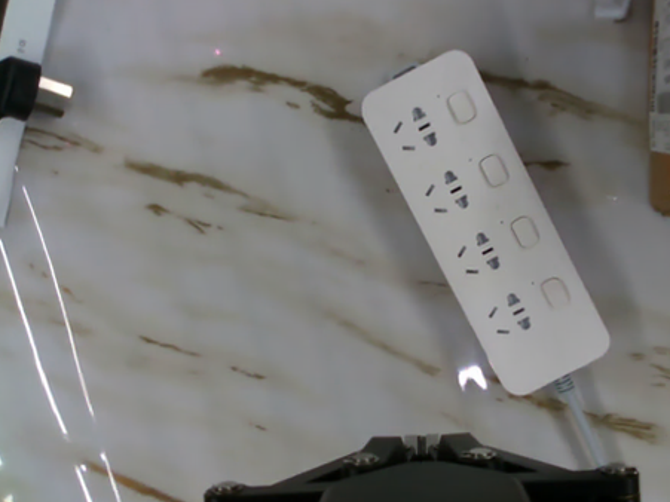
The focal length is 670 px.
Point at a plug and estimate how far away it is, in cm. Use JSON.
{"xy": [15, 83], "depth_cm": 39.1}
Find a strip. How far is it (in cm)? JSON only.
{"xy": [486, 220], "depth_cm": 40.8}
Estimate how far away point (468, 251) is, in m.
0.410
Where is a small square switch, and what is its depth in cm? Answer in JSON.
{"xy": [493, 173], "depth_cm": 40.2}
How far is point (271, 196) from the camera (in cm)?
43.4
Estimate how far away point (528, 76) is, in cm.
42.9
